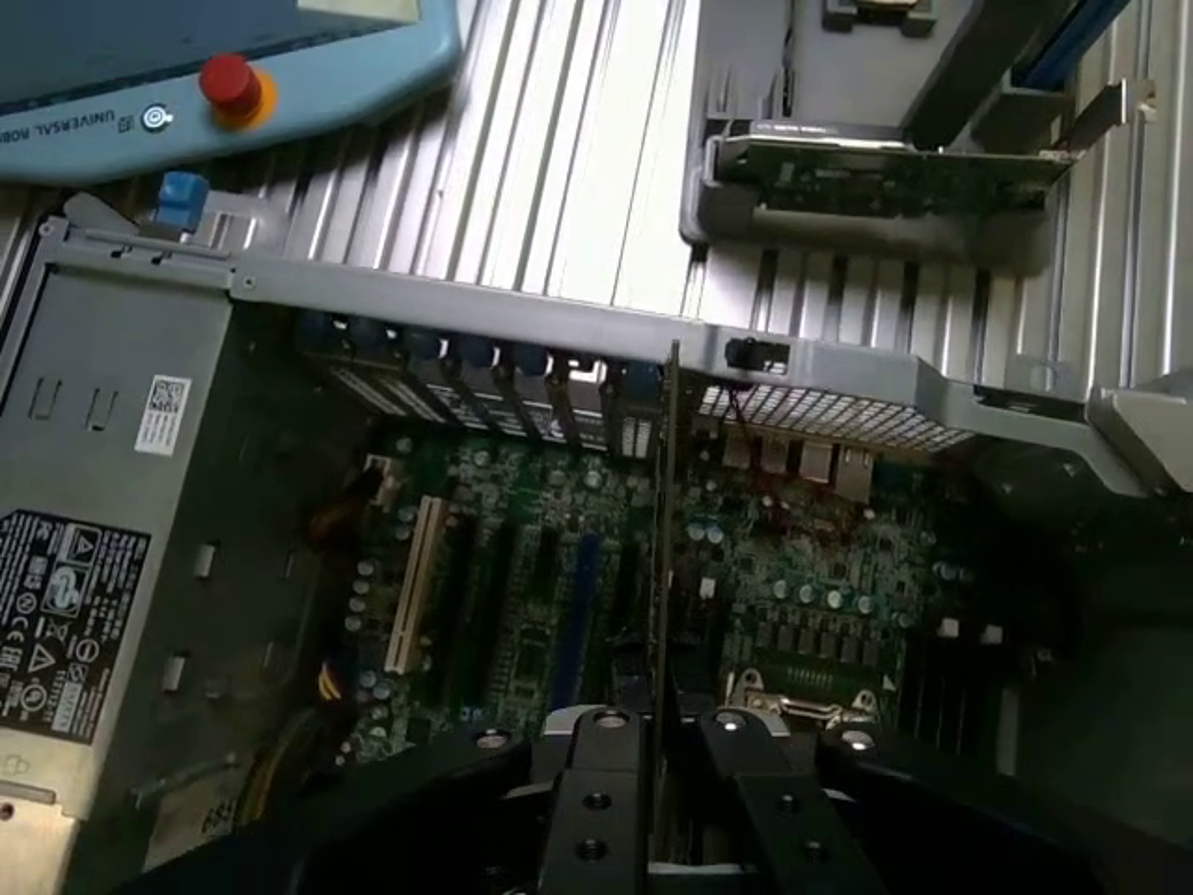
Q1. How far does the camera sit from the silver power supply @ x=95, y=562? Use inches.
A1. That's 9.0 in.

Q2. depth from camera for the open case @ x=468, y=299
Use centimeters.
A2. I'd say 23.5 cm.

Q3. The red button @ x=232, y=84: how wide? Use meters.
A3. I'd estimate 0.030 m.

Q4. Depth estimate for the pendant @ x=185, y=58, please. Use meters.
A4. The depth is 0.411 m.

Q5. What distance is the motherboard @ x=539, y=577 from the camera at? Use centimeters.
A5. Approximately 36.6 cm.

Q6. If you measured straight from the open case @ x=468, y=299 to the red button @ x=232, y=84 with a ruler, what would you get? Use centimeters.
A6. Best guess: 25.7 cm.

